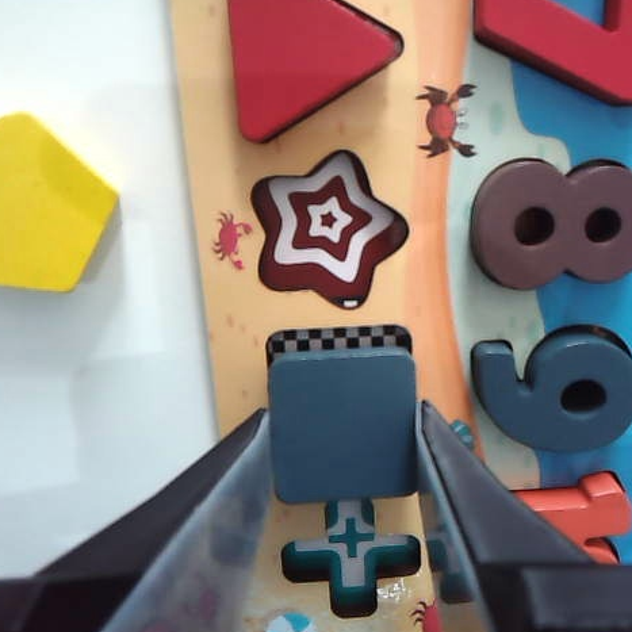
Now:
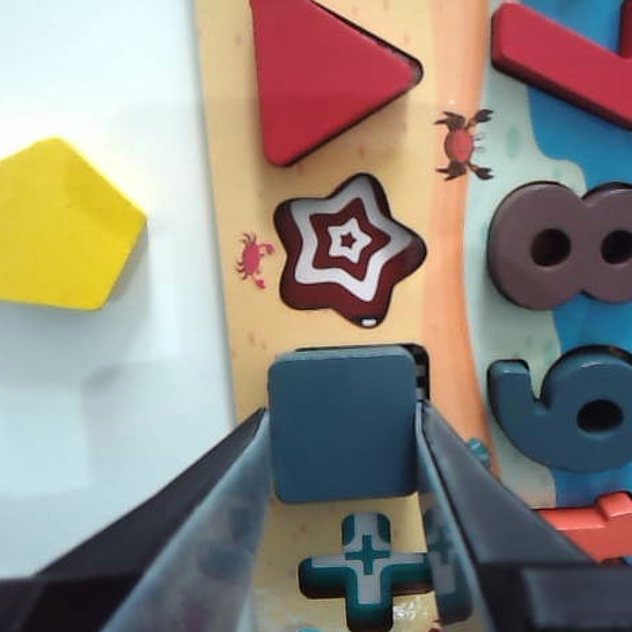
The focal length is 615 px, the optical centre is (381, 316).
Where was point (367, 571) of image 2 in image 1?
[351, 554]
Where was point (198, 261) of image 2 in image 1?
[174, 242]
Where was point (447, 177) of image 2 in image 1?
[429, 154]
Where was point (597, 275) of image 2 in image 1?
[581, 254]
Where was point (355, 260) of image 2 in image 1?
[335, 240]
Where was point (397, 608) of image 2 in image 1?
[381, 590]
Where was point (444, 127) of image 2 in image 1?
[426, 103]
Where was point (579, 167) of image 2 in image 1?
[564, 143]
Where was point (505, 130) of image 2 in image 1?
[488, 106]
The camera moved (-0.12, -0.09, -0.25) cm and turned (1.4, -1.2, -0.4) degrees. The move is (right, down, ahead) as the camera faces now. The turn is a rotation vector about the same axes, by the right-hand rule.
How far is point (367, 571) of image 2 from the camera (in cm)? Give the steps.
Match in image 1: (351, 554)
Lens distortion: small
Without the rotation = (351, 554) rotated by (-1.4, 1.2, 0.4) degrees = (362, 571)
Shift in x = 362 - 367 = -5 px, too small to triangulate
Estimated depth ~ 16.3 cm
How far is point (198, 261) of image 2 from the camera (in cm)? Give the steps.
Match in image 1: (174, 242)
Lens distortion: small
Without the rotation = (174, 242) rotated by (-1.4, 1.2, 0.4) degrees = (189, 256)
Shift in x = 189 - 198 = -9 px, too small to triangulate
Estimated depth ~ 14.1 cm
